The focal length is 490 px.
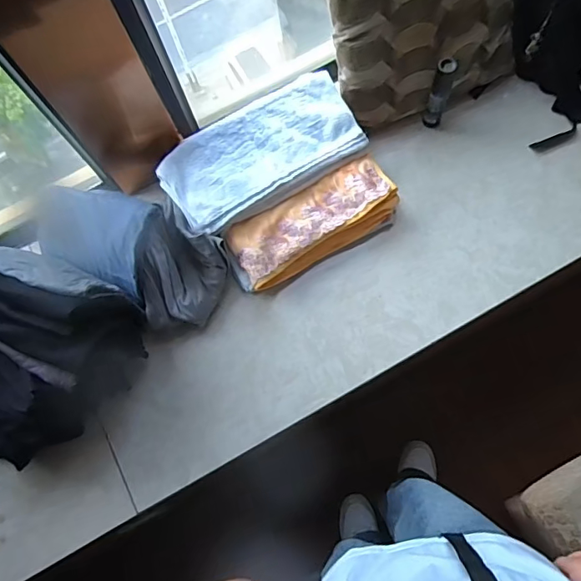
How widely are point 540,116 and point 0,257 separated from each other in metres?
1.122

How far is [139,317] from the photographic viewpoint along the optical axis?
931 mm

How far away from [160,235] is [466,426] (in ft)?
2.888

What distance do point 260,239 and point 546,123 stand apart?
0.664 m

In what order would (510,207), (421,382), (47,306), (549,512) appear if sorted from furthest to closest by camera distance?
(421,382) > (510,207) > (549,512) > (47,306)

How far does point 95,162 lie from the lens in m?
0.993

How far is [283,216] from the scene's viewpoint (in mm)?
958

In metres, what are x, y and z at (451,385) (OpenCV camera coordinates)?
(0.413, 0.244, 1.252)

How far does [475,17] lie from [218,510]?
121.7 cm

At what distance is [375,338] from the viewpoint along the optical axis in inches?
36.77

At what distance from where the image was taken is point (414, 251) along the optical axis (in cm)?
96.4

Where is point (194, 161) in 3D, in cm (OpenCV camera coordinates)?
(-18.9, -25.3, 95.5)

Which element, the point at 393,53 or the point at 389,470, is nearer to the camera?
the point at 393,53

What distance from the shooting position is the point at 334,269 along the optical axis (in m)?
0.968

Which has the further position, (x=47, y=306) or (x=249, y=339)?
(x=249, y=339)

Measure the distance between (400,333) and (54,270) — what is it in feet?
2.107

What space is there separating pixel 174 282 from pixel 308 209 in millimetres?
297

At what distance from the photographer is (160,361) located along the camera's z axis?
3.142 feet

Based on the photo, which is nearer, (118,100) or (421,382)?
(118,100)

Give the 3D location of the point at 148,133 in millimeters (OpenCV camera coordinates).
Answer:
(-314, -347, 1074)

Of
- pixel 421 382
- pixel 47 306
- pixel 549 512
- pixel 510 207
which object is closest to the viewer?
pixel 47 306

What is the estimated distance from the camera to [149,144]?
1085 mm

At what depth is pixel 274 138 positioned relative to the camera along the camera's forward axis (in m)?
0.964
